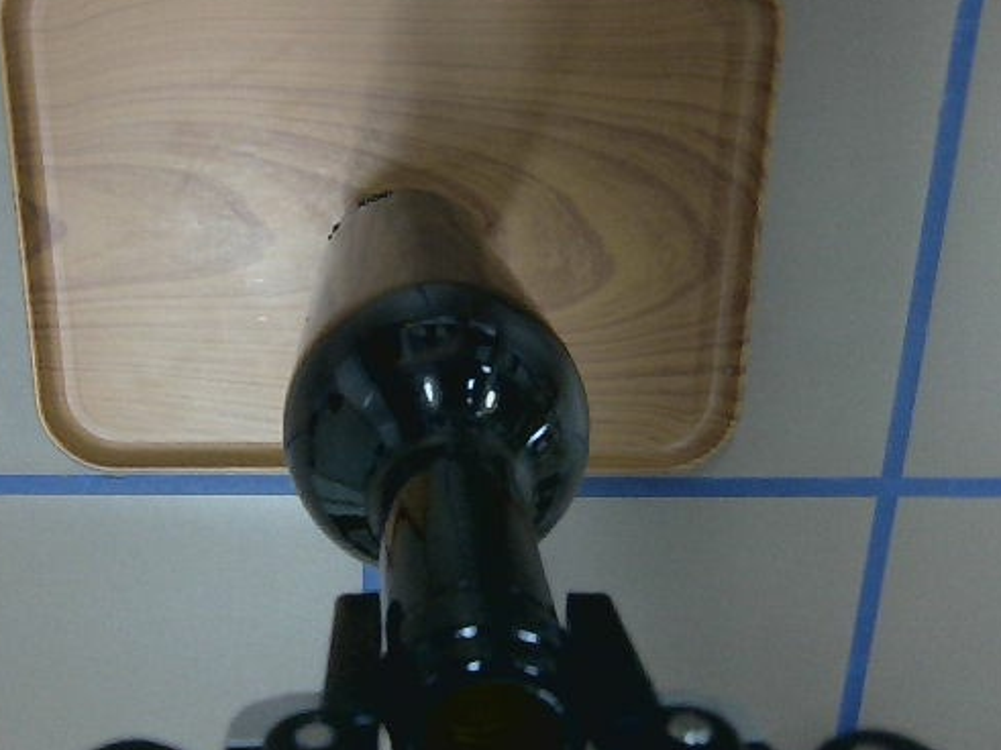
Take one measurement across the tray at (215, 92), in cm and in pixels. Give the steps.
Real size ~ 31.2 cm
Opposite edges: (18, 205), (758, 209)
Size in pixels = sqrt((758 - 18)**2 + (209 - 205)**2) = 740 px
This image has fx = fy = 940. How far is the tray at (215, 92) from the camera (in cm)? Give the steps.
Distance from the camera = focal length * real size / size in pixels = 940 * 31.2 / 740 = 39.6 cm
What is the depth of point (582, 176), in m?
0.40
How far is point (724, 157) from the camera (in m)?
0.39
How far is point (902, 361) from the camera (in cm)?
42.3
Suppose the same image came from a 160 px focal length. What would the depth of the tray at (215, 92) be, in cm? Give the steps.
Distance from the camera = focal length * real size / size in pixels = 160 * 31.2 / 740 = 6.7 cm
